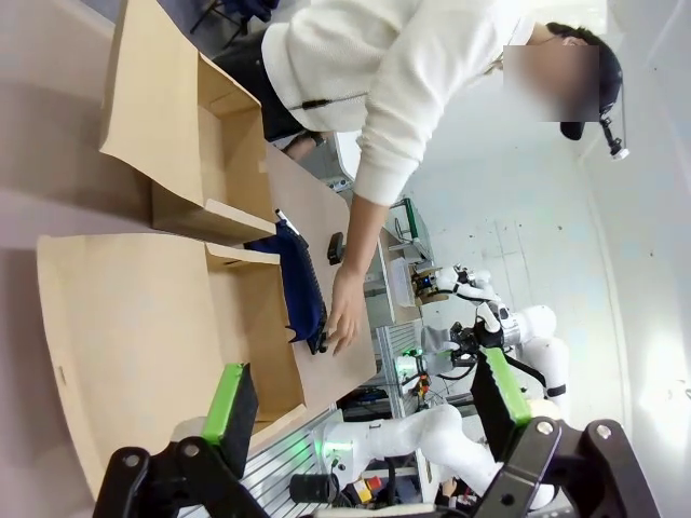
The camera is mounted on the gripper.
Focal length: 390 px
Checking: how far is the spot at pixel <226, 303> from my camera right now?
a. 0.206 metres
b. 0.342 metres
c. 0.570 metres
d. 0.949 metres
c.
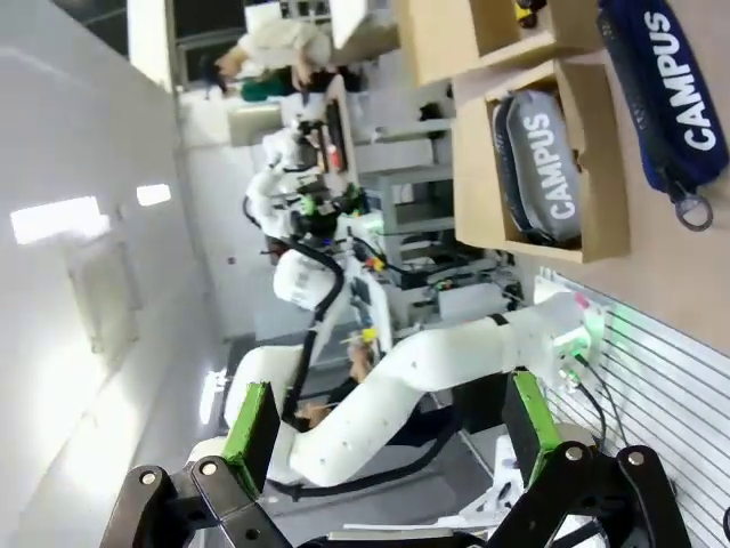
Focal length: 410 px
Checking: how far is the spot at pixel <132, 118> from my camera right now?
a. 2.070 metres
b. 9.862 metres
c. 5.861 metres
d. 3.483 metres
d.
